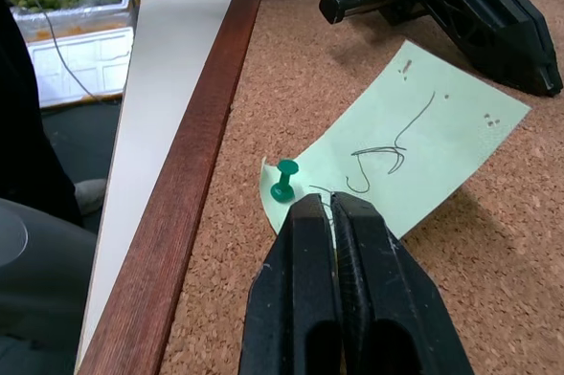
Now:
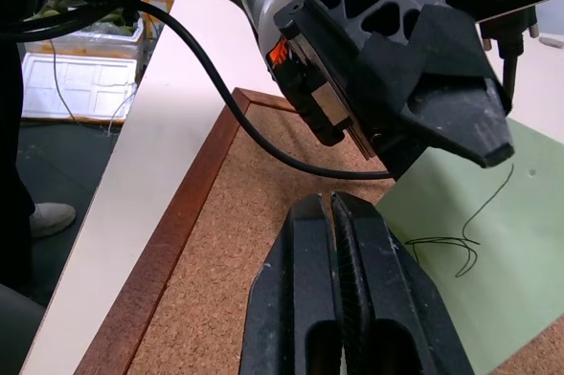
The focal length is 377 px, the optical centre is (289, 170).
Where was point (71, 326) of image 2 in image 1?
[140, 171]
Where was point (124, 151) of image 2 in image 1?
[147, 30]
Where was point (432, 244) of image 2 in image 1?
on the gripper
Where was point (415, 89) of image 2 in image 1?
moved
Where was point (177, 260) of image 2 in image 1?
[236, 92]
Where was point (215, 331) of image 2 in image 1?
[299, 139]
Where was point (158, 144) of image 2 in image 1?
[181, 18]
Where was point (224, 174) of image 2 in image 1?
[261, 22]
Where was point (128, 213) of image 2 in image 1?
[169, 75]
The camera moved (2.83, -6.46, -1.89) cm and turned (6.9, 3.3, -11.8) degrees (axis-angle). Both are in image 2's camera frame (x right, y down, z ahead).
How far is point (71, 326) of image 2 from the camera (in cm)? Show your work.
Match in image 1: (140, 171)
Lens distortion: small
Corrected for the turn = (140, 171) rotated by (-6.9, -3.3, 11.8) degrees = (112, 183)
Parallax in y = 183 - 326 = -143 px
Pixels from centre = 183 - 170 = 13 px
Depth = (focal length * move down - pixels from centre * move ahead) / parallax = (377 * (-6.46) - 13 * (-1.89)) / (-143) = (-2435.42 - (-24.57)) / (-143) = -2410.85 / (-143) = 16.9 cm
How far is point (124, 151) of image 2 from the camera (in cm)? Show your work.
Match in image 1: (147, 30)
Lens distortion: small
Corrected for the turn = (147, 30) rotated by (-6.9, -3.3, 11.8) degrees = (155, 50)
Parallax in y = 50 - 151 = -101 px
Pixels from centre = 50 - 170 = -120 px
Depth = (focal length * move down - pixels from centre * move ahead) / parallax = (377 * (-6.46) - (-120) * (-1.89)) / (-101) = (-2435.42 - 226.8) / (-101) = -2662.22 / (-101) = 26.4 cm
